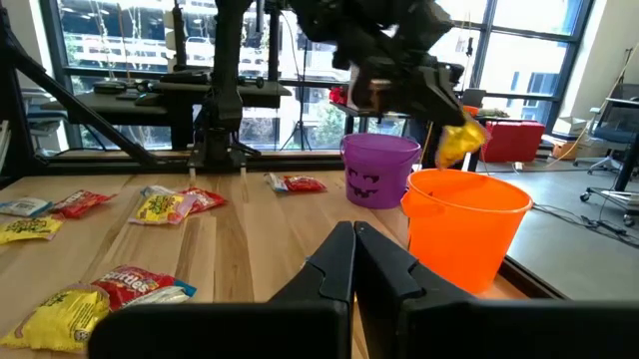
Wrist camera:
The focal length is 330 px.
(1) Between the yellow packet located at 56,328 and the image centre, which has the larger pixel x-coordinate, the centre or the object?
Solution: The centre.
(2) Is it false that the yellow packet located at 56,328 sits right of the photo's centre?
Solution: Yes.
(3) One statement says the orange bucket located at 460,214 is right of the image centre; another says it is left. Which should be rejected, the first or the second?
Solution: The second.
